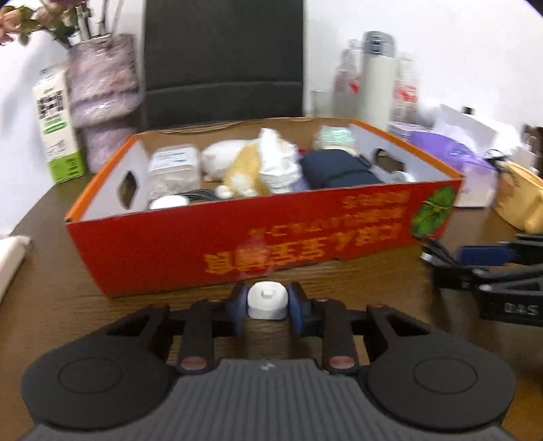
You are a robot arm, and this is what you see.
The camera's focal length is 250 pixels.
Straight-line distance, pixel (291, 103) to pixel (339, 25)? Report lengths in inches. ~10 in
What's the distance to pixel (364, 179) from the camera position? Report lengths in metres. About 0.23 m.
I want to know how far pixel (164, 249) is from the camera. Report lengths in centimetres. 15 cm or so.
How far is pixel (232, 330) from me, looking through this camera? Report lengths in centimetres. The camera is 9 cm from pixel (232, 330).
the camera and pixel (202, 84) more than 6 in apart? Yes.
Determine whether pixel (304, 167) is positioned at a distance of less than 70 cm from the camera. Yes.
